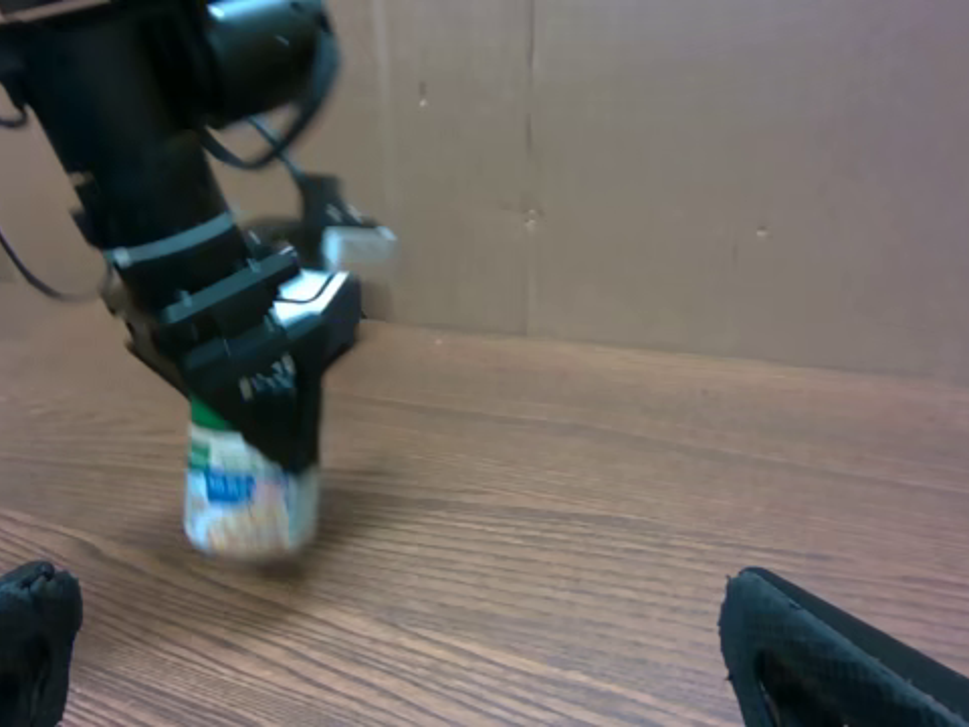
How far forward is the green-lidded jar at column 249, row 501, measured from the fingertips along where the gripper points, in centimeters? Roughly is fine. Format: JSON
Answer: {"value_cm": 18}
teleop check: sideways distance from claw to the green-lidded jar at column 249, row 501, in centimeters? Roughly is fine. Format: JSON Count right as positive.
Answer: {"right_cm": -8}
